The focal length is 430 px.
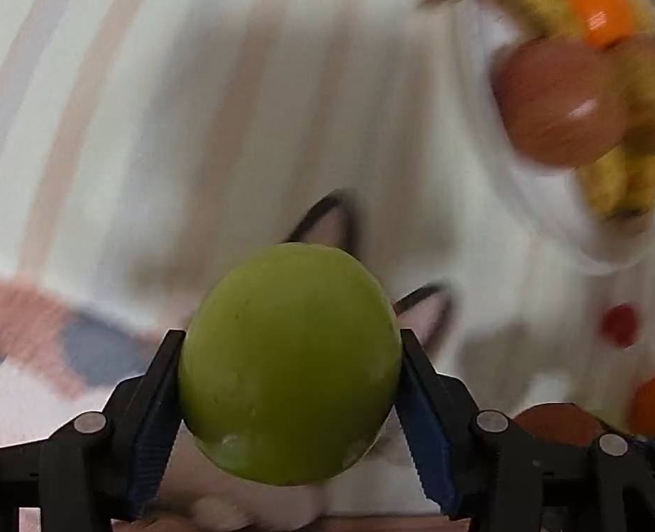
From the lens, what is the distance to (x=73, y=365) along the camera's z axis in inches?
5.87

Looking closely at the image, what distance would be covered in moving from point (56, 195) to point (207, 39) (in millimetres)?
91

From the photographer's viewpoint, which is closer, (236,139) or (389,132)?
(236,139)

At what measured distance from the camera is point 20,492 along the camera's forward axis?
6.0 centimetres

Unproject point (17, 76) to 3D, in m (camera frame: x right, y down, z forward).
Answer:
(-0.130, -0.078, 0.134)

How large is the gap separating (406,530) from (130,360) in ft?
0.553

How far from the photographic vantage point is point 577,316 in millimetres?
232

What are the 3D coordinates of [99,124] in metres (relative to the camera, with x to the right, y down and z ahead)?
(-0.091, -0.056, 0.148)

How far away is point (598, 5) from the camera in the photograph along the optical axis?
17.3 centimetres

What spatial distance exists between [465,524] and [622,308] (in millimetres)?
170

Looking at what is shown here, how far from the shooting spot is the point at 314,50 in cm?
17.3

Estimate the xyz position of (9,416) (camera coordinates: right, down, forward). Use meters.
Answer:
(-0.133, 0.069, 0.139)

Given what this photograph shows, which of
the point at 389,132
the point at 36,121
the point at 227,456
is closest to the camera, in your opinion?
the point at 227,456

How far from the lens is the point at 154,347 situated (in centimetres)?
16.0

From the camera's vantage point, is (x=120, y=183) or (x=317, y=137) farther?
(x=317, y=137)

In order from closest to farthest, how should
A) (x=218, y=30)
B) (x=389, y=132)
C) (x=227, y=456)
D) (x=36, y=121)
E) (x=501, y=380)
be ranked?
(x=227, y=456)
(x=36, y=121)
(x=218, y=30)
(x=389, y=132)
(x=501, y=380)

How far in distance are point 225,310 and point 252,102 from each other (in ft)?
0.355

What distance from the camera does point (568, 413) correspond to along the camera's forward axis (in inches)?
6.14

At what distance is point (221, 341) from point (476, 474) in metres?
0.058

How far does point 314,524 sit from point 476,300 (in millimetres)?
136

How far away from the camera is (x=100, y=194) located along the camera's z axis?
15.0 cm

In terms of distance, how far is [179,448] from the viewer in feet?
0.539

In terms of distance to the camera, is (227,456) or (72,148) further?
(72,148)
